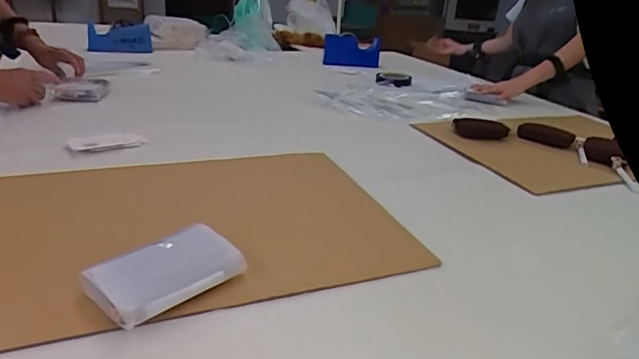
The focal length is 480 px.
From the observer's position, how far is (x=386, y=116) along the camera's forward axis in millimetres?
1097

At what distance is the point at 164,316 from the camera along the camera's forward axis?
18.03 inches

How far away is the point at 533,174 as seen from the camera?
2.794 ft

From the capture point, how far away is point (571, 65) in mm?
1315

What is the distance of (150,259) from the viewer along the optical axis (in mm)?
484

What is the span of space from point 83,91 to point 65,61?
0.564 ft

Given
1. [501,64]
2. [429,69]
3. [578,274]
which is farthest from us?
[501,64]

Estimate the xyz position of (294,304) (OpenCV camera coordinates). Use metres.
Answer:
(-0.026, 0.131, 0.498)

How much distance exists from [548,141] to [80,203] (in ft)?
2.946

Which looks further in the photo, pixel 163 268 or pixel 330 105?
pixel 330 105

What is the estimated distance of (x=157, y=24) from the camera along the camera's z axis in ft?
5.326

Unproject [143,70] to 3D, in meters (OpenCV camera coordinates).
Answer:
(-0.469, -0.291, 1.267)

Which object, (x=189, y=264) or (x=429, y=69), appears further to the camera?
(x=429, y=69)

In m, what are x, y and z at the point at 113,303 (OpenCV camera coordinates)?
(-0.189, 0.114, 0.438)

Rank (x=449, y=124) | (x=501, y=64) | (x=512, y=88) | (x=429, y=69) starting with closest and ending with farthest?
(x=449, y=124)
(x=512, y=88)
(x=429, y=69)
(x=501, y=64)

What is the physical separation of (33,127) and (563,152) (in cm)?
101.9

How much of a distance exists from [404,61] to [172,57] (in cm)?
79.5

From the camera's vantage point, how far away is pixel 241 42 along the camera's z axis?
63.62 inches

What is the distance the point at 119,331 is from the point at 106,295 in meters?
0.036

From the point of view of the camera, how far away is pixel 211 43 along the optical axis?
156.3 centimetres

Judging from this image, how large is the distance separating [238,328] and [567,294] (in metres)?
0.378

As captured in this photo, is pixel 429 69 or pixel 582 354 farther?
pixel 429 69

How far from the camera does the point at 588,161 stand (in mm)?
917
